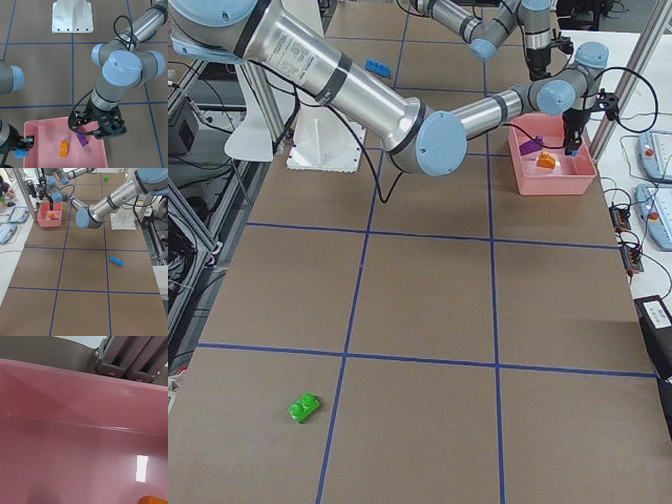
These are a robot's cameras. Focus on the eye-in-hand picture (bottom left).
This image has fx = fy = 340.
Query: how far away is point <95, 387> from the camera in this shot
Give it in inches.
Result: 11.2 in.
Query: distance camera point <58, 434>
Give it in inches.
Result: Point <58, 434> sits about 14.0 in away.
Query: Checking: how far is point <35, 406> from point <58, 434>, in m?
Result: I get 0.043 m.
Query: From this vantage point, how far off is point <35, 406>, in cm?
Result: Depth: 33.0 cm.
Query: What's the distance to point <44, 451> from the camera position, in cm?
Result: Roughly 34.8 cm from the viewpoint.
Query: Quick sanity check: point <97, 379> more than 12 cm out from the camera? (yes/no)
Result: yes
